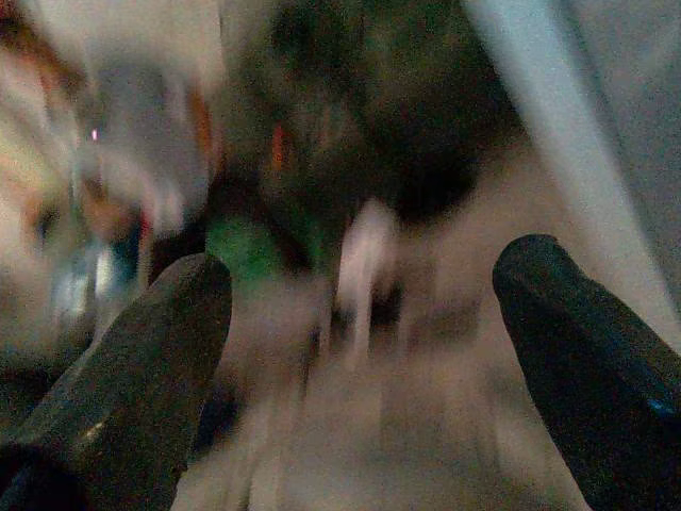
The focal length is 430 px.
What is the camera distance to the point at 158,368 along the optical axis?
6.7cm

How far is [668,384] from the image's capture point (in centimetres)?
5.9

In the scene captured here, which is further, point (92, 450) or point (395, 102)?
point (395, 102)

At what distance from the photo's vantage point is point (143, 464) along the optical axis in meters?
0.064

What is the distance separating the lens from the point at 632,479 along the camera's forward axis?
0.062 meters

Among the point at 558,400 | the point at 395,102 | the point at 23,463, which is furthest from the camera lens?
the point at 395,102

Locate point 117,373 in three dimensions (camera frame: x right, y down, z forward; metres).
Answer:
(-0.032, 0.018, 0.062)

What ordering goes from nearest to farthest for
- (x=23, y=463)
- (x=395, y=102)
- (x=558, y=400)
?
(x=23, y=463) < (x=558, y=400) < (x=395, y=102)

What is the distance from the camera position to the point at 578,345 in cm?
7.0

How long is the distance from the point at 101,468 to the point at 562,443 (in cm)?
7.4

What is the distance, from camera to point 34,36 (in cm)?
84.9

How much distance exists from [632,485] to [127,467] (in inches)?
2.88

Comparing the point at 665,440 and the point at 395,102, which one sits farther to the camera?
the point at 395,102

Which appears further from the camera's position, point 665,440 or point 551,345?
point 551,345

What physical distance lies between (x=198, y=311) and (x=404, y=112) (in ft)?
2.723

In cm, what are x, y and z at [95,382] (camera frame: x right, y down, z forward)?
(-3.5, 1.9, 6.1)

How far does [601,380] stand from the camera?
0.214 feet

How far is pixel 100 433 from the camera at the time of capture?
0.056 m

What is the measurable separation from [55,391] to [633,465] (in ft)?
0.273

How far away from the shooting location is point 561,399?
75 millimetres

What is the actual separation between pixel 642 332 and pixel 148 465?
0.258ft

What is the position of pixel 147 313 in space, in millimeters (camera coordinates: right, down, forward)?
(-32, 11, 73)
